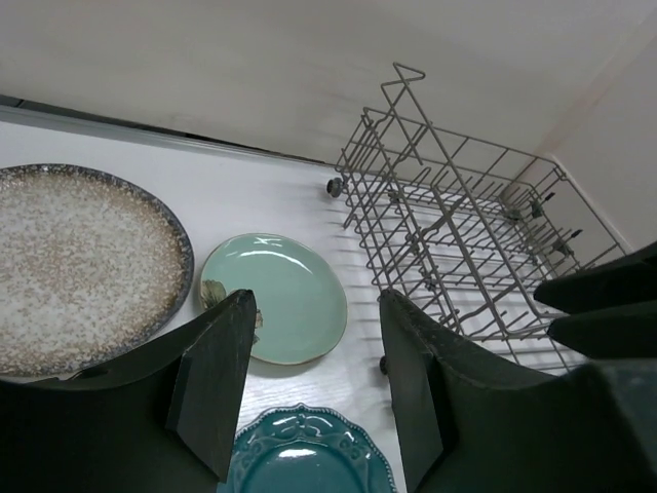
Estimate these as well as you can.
### How far is the speckled beige plate at x=97, y=257 from where the picture was taken? Measure in centimeters.
Approximately 46.0 centimetres.

### In which lateral direction, left or right, does the mint green plate at x=300, y=293 sit relative to the gripper?
Left.

### side-to-side offset of the dark teal plate at x=300, y=449 from fingertips
Measure in centimeters.
2.7 centimetres to the left.

### State the lateral offset of the speckled beige plate at x=97, y=257 with respect to the gripper tips. Measure in centimeters.
26.4 centimetres to the left.

### By how much should the gripper move forward to bring its tips level with the dark teal plate at x=300, y=449? Measure in centimeters.
Approximately 2.3 centimetres.

